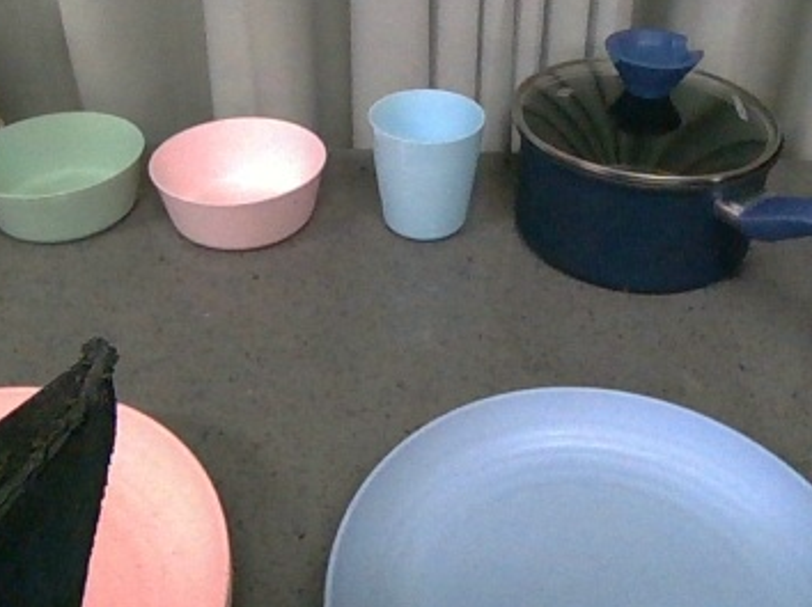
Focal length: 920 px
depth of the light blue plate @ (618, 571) 39 centimeters
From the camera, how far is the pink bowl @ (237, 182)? 66 centimeters
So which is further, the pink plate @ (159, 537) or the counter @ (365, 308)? The counter
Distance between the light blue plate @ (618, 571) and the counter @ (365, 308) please 22 centimeters
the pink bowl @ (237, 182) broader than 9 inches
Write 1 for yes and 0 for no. 0
